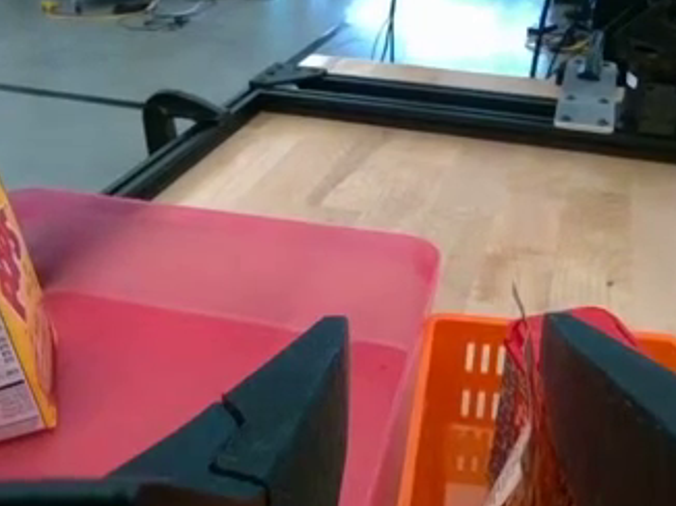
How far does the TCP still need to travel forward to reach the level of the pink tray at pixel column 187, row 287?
261 mm
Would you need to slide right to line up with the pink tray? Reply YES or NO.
NO
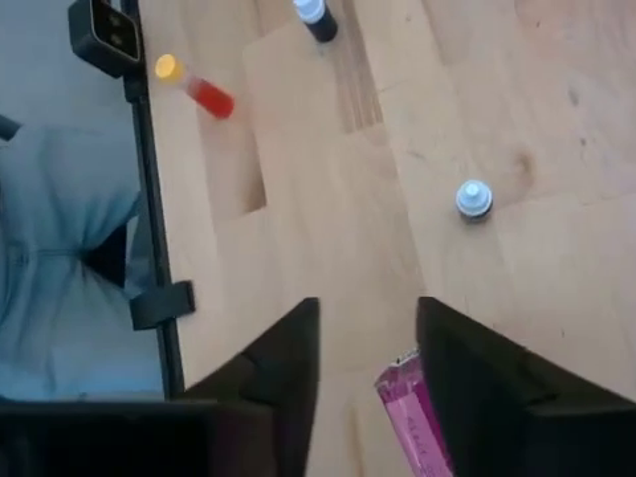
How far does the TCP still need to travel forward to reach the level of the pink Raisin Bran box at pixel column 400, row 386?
17 mm
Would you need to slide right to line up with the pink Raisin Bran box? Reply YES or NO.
YES
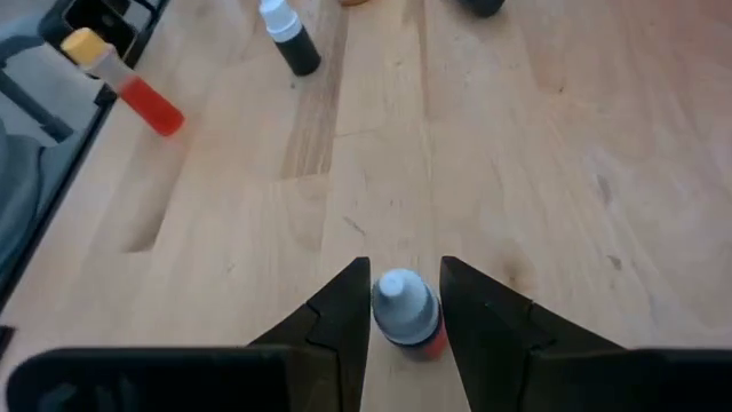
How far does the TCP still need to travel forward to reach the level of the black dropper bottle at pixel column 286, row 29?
120 mm
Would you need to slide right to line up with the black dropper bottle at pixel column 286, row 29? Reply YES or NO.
NO
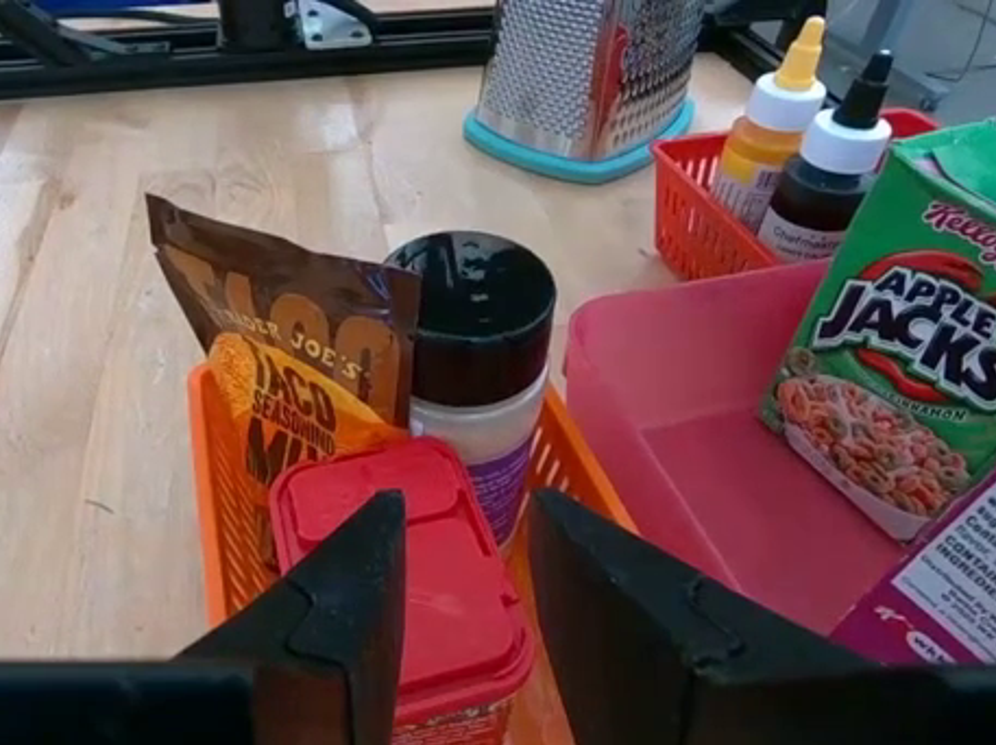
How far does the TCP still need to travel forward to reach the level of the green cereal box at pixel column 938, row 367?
109 mm
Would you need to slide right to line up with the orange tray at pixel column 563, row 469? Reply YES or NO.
YES
